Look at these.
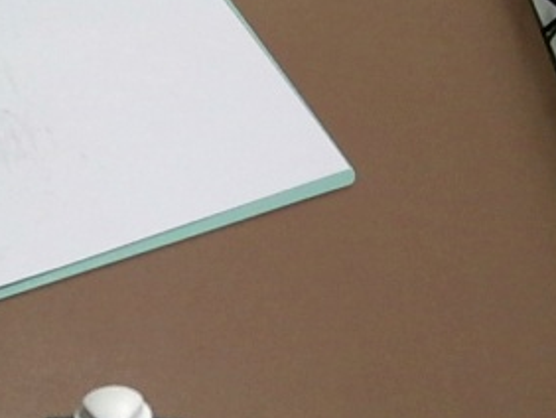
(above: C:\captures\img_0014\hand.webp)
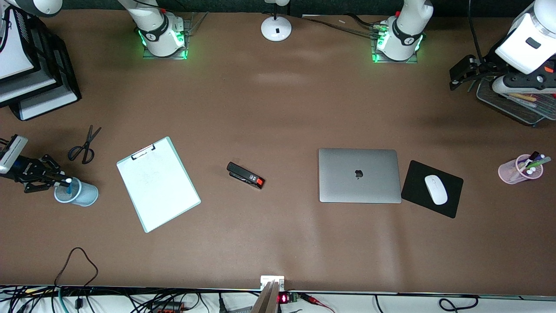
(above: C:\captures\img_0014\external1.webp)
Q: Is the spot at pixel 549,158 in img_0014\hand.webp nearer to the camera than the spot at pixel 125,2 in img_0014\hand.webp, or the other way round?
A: spot at pixel 125,2 in img_0014\hand.webp
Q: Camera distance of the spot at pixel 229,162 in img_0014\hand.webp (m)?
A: 0.398
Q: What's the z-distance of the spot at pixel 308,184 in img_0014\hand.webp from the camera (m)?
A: 0.412
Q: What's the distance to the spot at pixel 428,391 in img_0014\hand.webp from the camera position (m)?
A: 0.368
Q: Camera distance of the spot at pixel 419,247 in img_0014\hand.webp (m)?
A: 0.420
